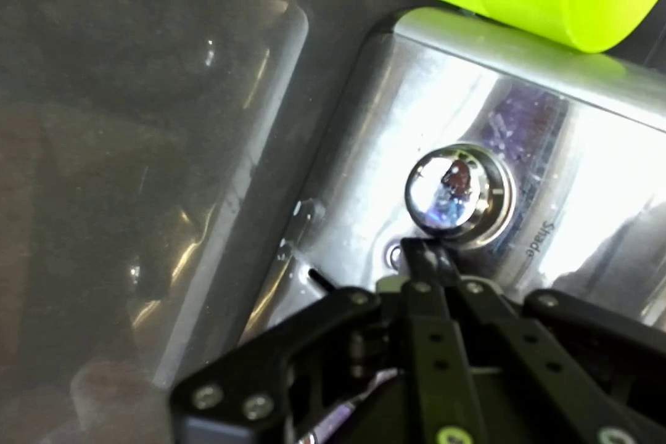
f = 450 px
If the goal is to get the round knob at x=458, y=187 farther from the photo's vertical midline, should I tap its left or right side?
=> left
Poking the round knob at x=458, y=187 so it drifts away from the green cup at x=584, y=23: left or right side, as the camera sees it?
=> right
To drop the green cup at x=584, y=23 out of the shot soonest, which way should the camera pan, right or left?
=> left
